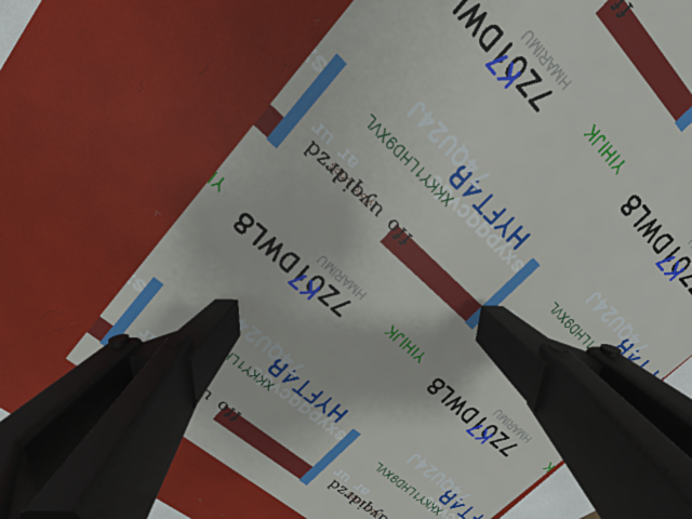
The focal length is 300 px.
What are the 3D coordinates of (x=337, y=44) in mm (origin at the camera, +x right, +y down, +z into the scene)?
(-3, -76, 106)

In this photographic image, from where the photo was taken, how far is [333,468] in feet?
0.481

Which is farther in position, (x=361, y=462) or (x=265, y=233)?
(x=361, y=462)

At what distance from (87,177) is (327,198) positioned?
9.1cm

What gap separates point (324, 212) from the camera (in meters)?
0.119

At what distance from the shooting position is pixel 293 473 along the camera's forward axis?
0.146m

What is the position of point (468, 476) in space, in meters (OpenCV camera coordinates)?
(0.061, 0.109, 0.150)

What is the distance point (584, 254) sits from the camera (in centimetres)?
12.7

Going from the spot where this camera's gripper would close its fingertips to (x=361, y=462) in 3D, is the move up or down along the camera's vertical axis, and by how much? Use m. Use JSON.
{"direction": "down", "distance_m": 0.074}

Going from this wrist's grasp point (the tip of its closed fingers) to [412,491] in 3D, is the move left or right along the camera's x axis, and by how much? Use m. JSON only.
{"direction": "right", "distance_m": 0.028}

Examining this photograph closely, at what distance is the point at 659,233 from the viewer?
12.6 cm

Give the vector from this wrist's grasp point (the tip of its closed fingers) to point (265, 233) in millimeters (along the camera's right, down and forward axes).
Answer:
(-38, -35, 1)

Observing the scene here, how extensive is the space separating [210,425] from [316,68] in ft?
0.517

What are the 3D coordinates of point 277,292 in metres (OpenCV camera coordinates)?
(-0.029, 0.014, 0.126)

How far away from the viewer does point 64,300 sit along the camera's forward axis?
12.4 cm

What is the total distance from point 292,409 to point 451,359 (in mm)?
76

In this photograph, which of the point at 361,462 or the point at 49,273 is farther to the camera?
the point at 361,462

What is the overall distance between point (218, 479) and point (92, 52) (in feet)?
0.610

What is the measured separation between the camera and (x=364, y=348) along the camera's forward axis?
0.133m

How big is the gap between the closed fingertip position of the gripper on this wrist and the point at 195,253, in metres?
0.072

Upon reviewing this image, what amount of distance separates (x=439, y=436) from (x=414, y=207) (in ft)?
0.362

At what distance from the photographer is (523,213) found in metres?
0.122

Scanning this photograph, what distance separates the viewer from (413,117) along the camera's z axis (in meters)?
0.113

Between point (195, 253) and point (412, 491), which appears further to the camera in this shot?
point (412, 491)

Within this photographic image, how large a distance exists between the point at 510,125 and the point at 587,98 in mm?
30
